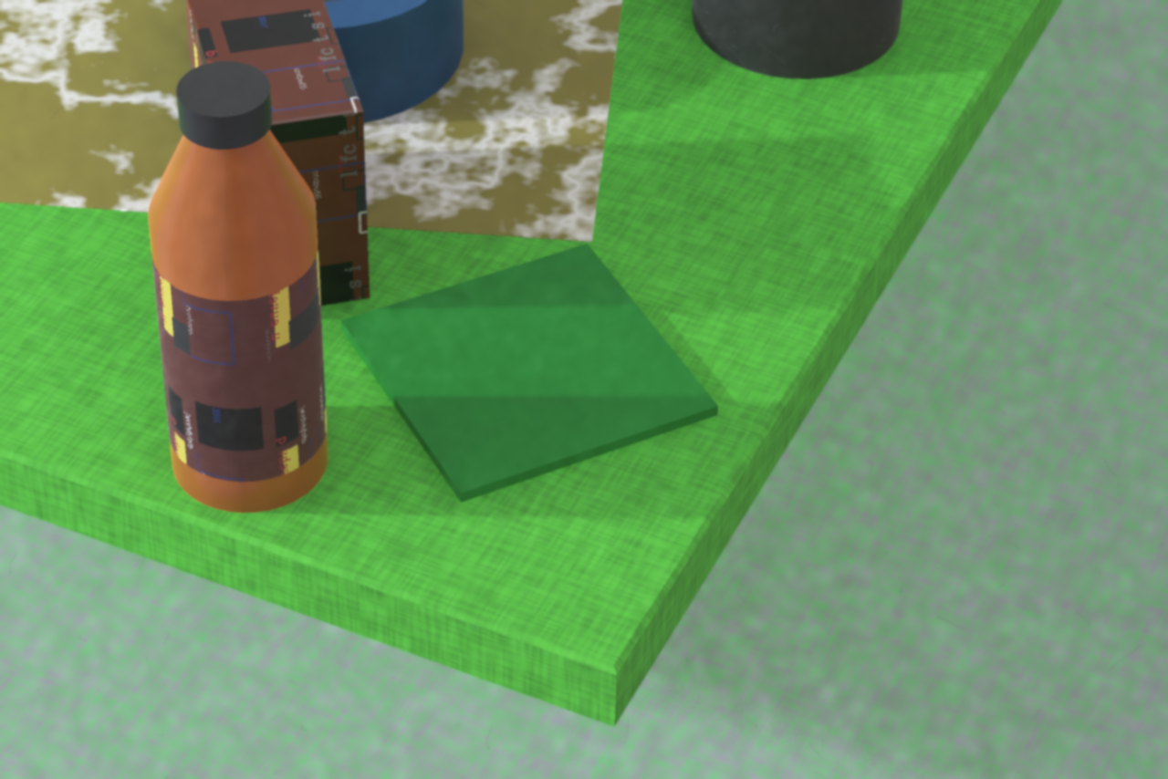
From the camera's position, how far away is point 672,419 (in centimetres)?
111.6

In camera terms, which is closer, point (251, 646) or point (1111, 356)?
point (251, 646)

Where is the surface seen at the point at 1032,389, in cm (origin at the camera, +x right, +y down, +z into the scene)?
(29.6, 0.0, 204.9)

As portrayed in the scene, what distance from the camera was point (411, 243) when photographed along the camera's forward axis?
3.917ft

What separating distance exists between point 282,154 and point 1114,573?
3.356ft

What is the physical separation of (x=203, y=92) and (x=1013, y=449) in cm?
109.7

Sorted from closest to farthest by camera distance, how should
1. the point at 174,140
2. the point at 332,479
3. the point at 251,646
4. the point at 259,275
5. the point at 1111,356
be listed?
the point at 259,275
the point at 332,479
the point at 174,140
the point at 251,646
the point at 1111,356

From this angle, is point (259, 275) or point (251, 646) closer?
point (259, 275)

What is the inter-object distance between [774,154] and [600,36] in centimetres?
10.4

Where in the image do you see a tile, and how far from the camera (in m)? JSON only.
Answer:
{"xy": [526, 371], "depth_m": 1.133}

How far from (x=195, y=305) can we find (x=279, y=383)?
0.145 ft

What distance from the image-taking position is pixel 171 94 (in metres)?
1.261

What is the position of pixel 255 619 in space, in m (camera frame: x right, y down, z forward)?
(-0.199, 0.139, 1.880)

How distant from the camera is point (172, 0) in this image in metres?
1.310

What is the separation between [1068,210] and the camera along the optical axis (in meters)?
2.191

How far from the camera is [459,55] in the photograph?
1277 mm

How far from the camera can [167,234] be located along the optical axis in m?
1.012

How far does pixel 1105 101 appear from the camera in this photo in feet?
7.502
